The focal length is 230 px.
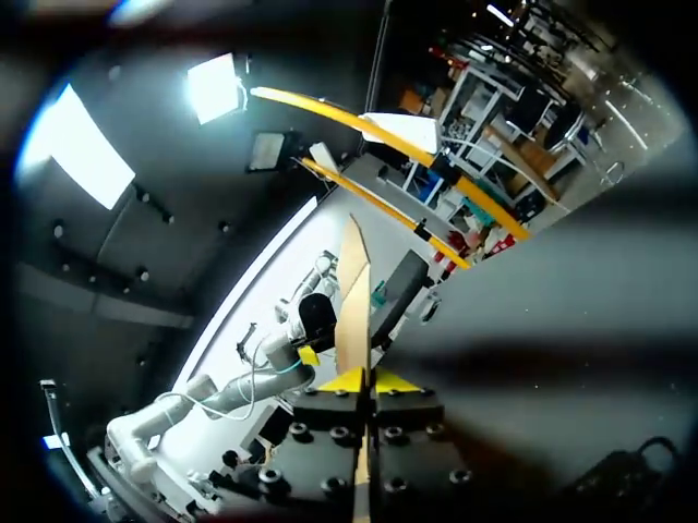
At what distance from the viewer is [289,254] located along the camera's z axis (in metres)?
3.352

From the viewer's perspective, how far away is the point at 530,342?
0.661 ft

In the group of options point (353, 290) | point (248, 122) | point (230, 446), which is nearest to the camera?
point (353, 290)

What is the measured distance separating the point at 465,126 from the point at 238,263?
368.2 centimetres

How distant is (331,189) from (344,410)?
3.983 meters

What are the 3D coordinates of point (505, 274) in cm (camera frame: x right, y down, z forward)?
(26.0, -1.1, 36.6)

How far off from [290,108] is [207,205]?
5.194 feet

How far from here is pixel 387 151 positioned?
3.434 metres

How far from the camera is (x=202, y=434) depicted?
2396 mm

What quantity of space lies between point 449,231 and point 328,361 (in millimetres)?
2686

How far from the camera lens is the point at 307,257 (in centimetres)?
335.3

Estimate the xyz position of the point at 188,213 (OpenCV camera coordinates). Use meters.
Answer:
(-2.123, -0.807, 2.048)

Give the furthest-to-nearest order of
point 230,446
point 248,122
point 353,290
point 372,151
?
point 372,151 > point 230,446 > point 248,122 > point 353,290

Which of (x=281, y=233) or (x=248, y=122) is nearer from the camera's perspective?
(x=248, y=122)

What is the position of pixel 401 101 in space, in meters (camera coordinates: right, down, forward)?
(0.432, -2.094, 2.056)

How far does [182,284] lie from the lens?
265.4 cm

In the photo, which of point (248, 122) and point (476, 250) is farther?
point (476, 250)

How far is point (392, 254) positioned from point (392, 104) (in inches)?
93.41

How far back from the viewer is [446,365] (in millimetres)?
353

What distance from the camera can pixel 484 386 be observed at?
227mm

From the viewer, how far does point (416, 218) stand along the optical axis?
11.228ft

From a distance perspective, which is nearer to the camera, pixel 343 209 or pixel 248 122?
pixel 248 122

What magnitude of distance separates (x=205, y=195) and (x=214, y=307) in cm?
186.3
